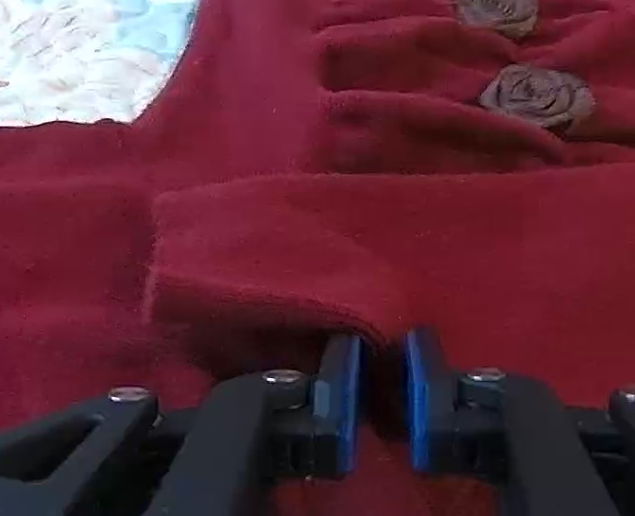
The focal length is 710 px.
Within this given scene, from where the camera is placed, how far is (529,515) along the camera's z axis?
6.6 centimetres

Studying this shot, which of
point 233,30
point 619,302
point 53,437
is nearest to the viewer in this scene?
point 53,437

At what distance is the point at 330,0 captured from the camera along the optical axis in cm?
32.0

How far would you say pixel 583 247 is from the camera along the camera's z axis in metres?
0.201

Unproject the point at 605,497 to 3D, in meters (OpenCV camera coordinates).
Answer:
(0.030, 0.026, 0.068)

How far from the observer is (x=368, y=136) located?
0.808 feet

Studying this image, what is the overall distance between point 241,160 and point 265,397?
15.2cm

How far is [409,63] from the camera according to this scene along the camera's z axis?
0.292 metres

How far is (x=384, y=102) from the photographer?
250 millimetres

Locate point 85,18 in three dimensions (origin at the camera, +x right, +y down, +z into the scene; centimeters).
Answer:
(-11.8, -11.7, 32.7)

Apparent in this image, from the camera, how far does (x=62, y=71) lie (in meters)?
0.298

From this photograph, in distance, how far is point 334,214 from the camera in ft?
0.617

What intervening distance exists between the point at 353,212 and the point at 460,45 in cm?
15.2

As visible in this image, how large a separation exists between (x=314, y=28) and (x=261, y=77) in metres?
0.046

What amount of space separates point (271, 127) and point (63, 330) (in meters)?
0.109

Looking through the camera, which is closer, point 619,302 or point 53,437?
point 53,437

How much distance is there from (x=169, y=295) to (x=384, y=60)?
0.550 feet

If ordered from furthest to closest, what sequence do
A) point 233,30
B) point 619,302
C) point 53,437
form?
point 233,30, point 619,302, point 53,437

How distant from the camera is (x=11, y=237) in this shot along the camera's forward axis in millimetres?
204

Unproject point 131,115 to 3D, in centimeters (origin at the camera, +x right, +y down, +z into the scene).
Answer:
(-7.8, -5.8, 28.3)

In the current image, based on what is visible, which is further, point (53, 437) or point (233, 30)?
point (233, 30)

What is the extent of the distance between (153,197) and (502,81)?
0.521ft
